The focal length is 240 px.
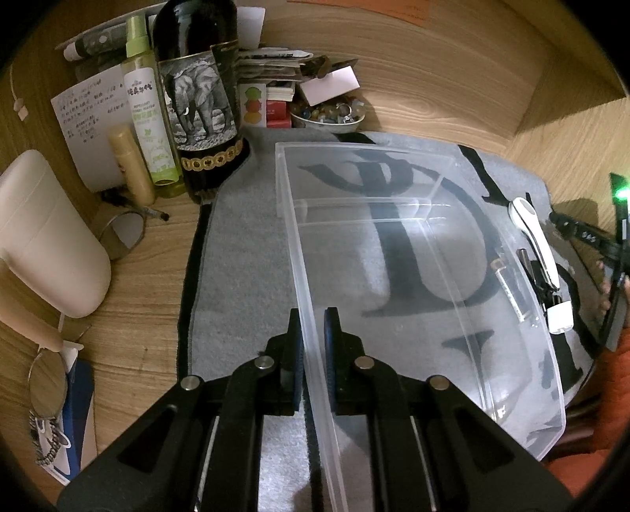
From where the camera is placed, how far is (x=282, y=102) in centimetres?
23.5

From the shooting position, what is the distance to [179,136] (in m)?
0.165

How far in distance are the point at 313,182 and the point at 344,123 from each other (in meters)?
0.134

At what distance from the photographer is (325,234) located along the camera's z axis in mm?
220

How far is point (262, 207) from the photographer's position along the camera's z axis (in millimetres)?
224

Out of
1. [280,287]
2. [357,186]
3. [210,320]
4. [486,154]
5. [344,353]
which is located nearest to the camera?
[344,353]

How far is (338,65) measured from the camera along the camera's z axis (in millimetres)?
240

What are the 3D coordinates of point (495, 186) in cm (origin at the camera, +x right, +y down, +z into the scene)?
(30.9, -11.8, 31.9)

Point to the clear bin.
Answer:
[523, 429]

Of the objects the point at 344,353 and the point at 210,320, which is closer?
the point at 344,353

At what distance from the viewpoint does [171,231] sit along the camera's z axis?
0.217m

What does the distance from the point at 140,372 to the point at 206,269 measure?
0.107 metres

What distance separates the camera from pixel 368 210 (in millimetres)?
233

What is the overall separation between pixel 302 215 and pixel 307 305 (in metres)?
0.124

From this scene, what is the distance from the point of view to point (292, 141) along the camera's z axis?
261 mm

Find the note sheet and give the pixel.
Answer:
(89,117)

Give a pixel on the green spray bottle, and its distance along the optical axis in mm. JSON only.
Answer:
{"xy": [147, 114], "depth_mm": 157}

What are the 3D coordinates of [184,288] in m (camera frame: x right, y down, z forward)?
(-0.112, 0.029, 0.185)

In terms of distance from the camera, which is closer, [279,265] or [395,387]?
[395,387]

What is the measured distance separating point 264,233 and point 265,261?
0.094 ft
